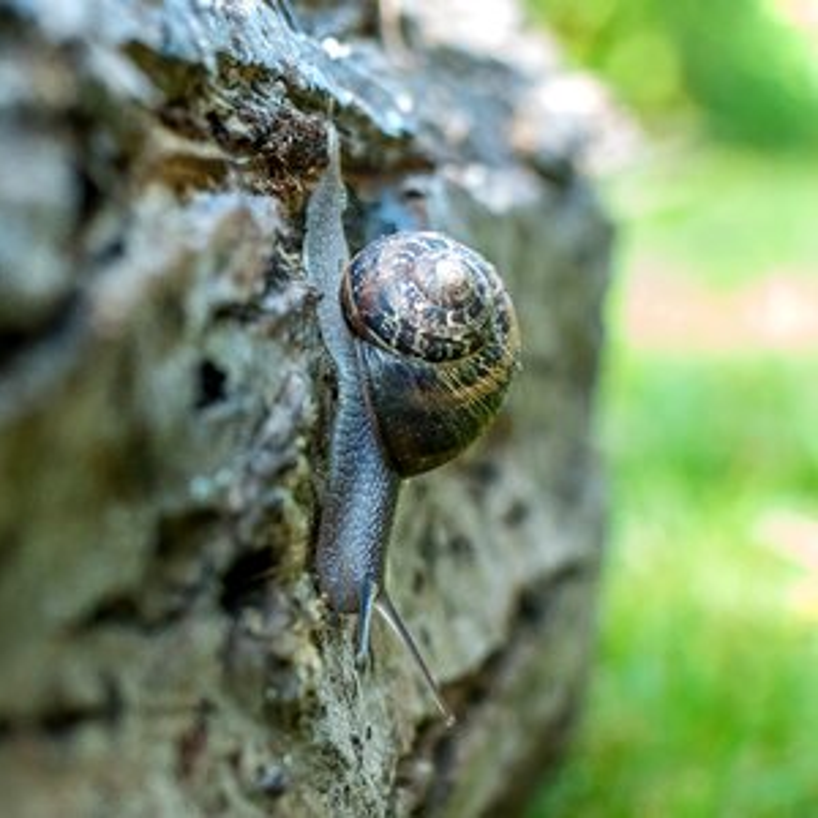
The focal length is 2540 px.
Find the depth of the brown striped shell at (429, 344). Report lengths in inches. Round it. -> 13 in.
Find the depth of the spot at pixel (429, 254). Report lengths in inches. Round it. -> 13 in.
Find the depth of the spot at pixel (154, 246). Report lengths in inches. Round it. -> 10 in.
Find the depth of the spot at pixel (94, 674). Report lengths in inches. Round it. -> 10 in.
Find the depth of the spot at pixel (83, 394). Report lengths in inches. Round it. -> 10 in.
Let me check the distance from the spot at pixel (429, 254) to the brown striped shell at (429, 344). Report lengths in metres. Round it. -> 0.01 m.
